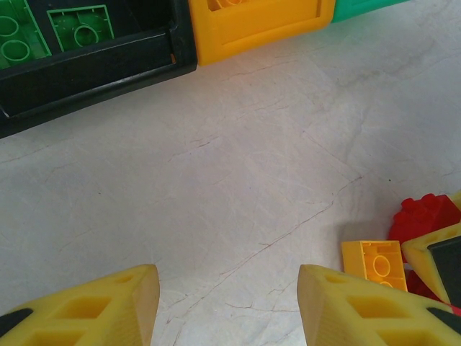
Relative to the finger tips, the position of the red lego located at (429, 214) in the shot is higher.
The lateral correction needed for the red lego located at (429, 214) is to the right.
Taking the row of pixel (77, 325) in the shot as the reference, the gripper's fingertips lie above it.
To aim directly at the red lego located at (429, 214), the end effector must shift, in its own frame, down.
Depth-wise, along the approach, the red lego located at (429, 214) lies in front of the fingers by 9 cm.
